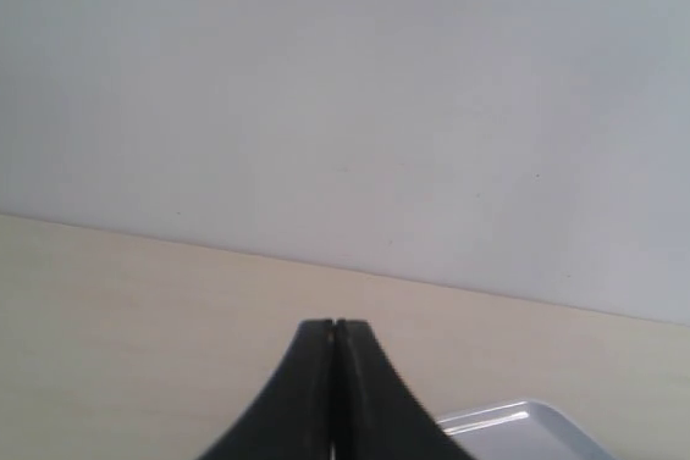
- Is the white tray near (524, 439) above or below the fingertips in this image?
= Below.
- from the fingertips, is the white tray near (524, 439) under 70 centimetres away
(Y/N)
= Y.
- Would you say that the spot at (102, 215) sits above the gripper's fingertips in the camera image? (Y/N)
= Y.
